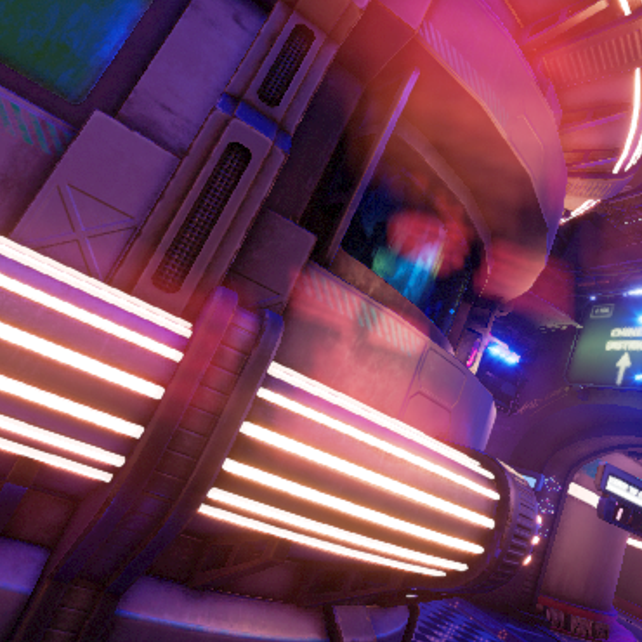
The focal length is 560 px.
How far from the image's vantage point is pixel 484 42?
3.81m

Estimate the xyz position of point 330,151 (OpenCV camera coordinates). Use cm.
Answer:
(8, -114, 371)

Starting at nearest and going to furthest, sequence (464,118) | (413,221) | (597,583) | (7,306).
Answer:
(7,306) < (464,118) < (413,221) < (597,583)

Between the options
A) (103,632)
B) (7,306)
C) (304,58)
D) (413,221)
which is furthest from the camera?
(413,221)

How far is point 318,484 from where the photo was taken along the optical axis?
8.54 ft

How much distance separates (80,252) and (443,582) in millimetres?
2736

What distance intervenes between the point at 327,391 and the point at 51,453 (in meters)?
1.17

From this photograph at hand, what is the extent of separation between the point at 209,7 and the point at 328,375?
93.5 inches

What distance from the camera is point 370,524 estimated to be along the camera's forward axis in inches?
109

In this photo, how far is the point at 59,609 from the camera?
2.76m

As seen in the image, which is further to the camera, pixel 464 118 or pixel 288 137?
pixel 464 118

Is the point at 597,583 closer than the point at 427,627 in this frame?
No

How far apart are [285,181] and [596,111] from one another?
12.3 feet

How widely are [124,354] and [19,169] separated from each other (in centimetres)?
108

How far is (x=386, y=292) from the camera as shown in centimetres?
415

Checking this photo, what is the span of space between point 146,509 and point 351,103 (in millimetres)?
2787

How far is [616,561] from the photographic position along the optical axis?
40128mm

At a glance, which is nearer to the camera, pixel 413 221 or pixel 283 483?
pixel 283 483

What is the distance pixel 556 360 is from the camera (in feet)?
108

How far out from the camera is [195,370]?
92.1 inches

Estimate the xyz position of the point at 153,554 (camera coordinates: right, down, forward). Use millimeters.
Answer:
(-673, 970, 2528)

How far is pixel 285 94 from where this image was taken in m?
3.02

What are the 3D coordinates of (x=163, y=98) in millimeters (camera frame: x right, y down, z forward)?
(-889, -1310, 3375)
